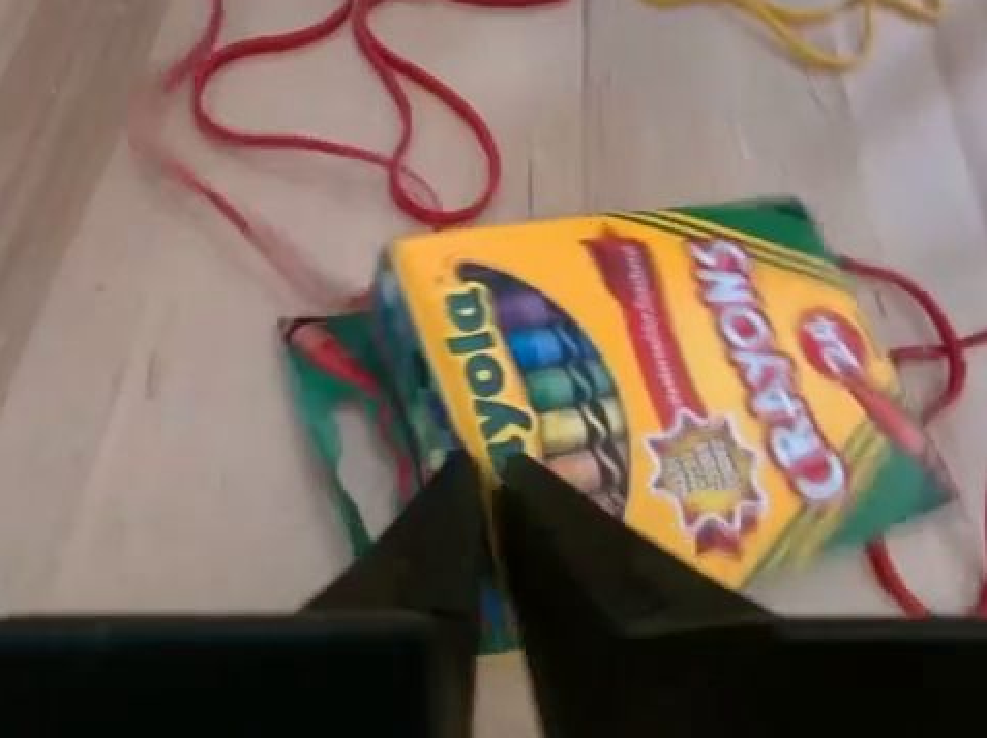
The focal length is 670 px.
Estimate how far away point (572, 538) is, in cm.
7.5
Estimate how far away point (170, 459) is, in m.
0.121
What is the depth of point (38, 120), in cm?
14.4
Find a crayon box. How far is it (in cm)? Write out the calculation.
Pixel: (636, 346)
Edge pixels: (409, 428), (895, 376)
Size in pixels = sqrt((895 - 409)^2 + (428 - 376)^2) = 489 px
Physical size ≈ 9.3 cm
Depth = focal length * physical size / size in pixels = 670 * 9.3 / 489 = 12.7 cm
